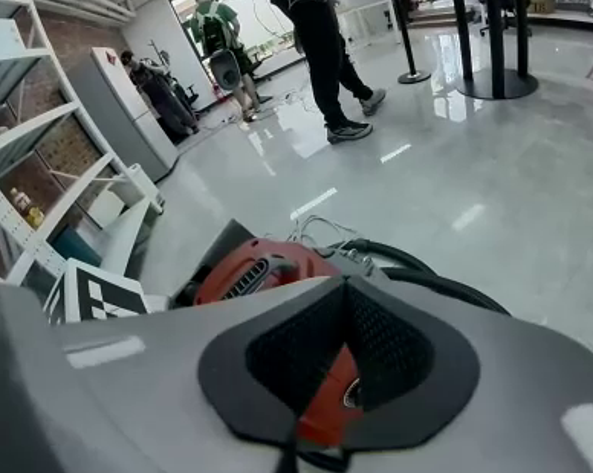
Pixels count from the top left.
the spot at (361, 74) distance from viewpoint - 7 ft
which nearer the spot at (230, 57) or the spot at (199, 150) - the spot at (230, 57)
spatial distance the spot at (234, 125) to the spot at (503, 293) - 9 ft
